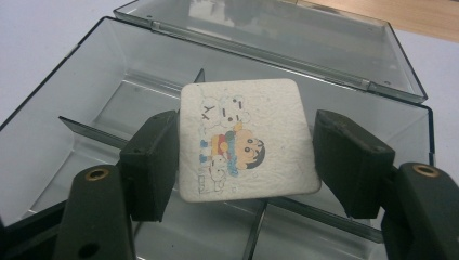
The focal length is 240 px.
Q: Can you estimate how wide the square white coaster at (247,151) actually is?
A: About 2.0 inches.
